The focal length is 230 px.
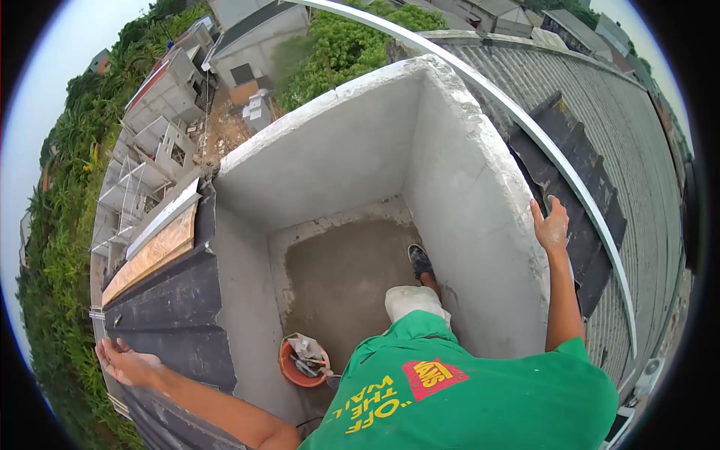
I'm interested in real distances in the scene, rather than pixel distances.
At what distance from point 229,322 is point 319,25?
21.296 feet

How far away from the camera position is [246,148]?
76.2 centimetres

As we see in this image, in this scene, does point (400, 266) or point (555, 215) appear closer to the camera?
point (555, 215)

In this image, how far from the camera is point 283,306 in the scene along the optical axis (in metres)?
1.318

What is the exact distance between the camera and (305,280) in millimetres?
1350

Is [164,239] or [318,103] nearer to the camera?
[318,103]

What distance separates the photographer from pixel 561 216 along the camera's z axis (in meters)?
0.318

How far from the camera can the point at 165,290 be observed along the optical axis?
77.6cm

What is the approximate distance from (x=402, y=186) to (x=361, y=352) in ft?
3.370

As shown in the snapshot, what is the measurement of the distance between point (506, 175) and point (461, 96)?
0.899 feet

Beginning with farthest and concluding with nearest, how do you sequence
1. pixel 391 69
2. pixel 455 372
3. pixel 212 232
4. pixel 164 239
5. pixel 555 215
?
pixel 164 239
pixel 212 232
pixel 391 69
pixel 555 215
pixel 455 372

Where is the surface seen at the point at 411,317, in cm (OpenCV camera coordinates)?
(15.0, 23.8, 50.6)

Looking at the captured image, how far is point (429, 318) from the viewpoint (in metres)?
0.474

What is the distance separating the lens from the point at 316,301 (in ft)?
4.268

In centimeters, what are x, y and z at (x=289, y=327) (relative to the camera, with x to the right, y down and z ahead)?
(-36.8, 66.5, 125.8)

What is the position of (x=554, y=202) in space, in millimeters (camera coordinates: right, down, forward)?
(435, -34, 342)

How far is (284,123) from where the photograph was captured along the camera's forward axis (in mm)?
723

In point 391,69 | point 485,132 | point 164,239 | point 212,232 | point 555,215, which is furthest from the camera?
point 164,239

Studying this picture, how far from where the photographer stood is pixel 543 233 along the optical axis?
1.087ft

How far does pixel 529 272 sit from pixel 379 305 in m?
0.956

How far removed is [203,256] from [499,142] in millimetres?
976

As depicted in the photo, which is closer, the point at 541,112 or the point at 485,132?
the point at 485,132

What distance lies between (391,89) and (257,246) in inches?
42.54
